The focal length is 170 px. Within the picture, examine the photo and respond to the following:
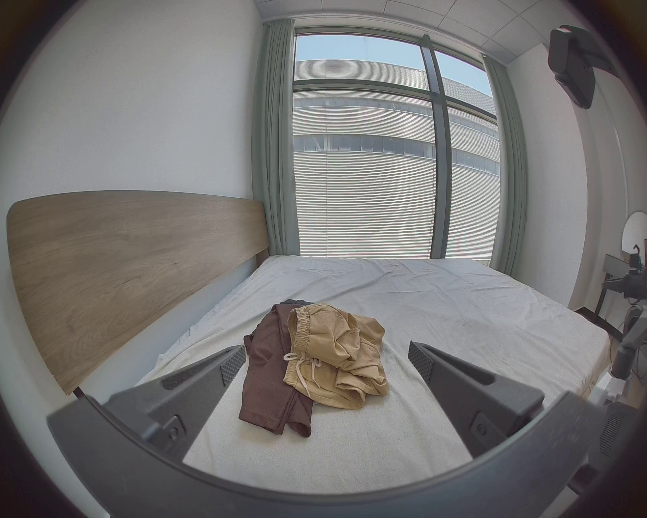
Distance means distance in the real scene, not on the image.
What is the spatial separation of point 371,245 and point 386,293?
845 mm

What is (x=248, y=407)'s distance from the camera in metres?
0.26

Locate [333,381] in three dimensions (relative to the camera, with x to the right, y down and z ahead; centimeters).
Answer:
(2.4, 27.5, 34.5)

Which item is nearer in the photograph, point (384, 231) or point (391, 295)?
point (391, 295)

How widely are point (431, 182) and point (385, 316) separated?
4.950 feet

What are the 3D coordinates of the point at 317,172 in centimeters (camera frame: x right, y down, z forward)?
(-4.9, -77.4, 146.2)

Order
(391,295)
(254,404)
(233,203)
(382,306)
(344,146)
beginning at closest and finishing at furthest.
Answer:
(254,404)
(382,306)
(391,295)
(233,203)
(344,146)

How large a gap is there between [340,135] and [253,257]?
51.35 inches

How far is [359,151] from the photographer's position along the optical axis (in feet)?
4.62

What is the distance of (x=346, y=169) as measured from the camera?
1452 millimetres

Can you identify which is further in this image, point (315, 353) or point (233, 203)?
point (233, 203)

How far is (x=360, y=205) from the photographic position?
152.3 centimetres

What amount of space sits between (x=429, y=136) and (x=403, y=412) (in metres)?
2.08

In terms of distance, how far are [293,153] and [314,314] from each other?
4.965 ft

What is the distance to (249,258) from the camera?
120.4 centimetres

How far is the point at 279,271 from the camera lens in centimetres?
109.9

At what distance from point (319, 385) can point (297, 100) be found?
6.724ft

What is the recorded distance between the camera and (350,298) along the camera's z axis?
78.5 cm

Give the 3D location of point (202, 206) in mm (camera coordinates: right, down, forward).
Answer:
(-533, -232, 663)

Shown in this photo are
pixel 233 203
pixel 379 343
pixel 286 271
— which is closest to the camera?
pixel 379 343

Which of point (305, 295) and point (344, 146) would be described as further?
point (344, 146)

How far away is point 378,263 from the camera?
4.270ft

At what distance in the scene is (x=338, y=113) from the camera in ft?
4.35
